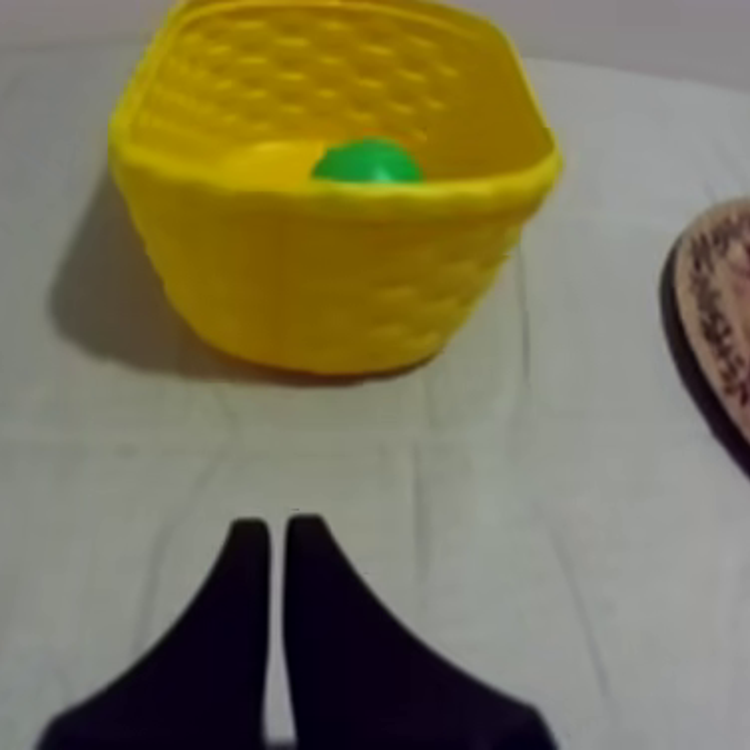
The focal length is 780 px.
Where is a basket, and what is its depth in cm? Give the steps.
Position in the image: (326, 274)
Edges: (120, 187), (549, 187)
Span in pixels = 549 - 120 = 429 px
Actual span: about 17.3 cm
Distance from the camera = focal length * actual span / span in pixels = 780 * 17.3 / 429 = 31.5 cm
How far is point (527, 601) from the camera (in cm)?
28.7
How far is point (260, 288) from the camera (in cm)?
31.5
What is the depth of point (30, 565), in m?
0.30
